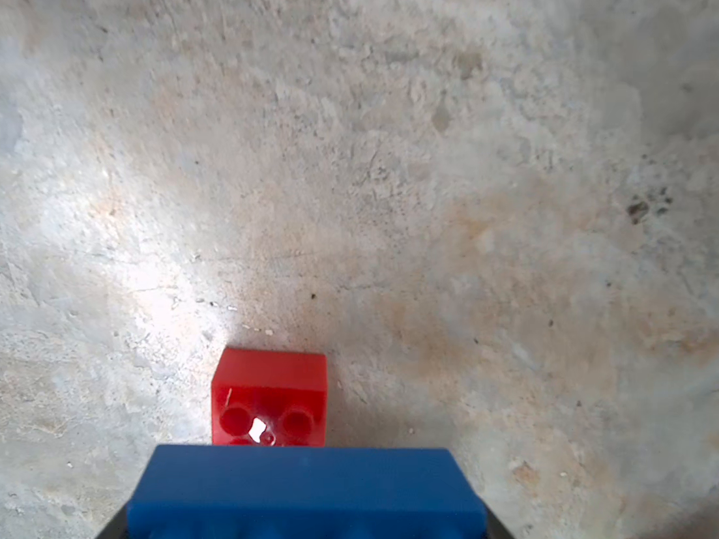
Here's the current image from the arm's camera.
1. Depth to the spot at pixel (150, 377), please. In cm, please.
13.6 cm
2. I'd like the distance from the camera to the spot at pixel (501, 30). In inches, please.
4.7 in
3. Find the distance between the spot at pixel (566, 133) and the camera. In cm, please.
12.8 cm
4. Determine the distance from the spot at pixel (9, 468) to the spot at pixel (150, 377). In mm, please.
66 mm
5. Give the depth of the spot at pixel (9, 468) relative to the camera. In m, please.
0.141 m
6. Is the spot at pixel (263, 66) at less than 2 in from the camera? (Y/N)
N
